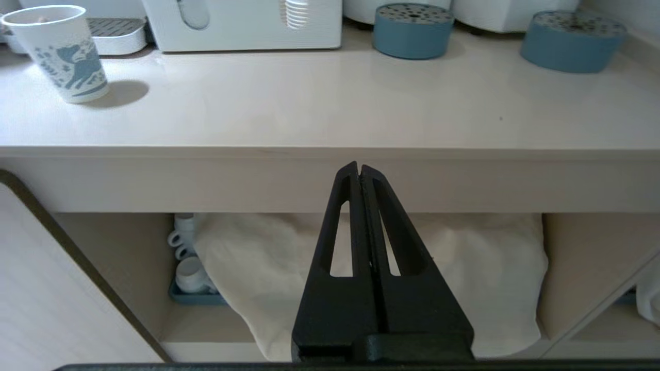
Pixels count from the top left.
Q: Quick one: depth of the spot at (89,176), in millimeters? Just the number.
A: 362
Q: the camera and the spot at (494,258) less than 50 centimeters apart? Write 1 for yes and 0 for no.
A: 0
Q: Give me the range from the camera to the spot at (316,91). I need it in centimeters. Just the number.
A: 41.8
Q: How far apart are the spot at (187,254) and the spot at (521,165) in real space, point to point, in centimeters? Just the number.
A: 65.5
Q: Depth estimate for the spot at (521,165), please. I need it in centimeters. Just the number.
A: 35.2
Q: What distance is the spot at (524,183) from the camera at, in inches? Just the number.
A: 14.6
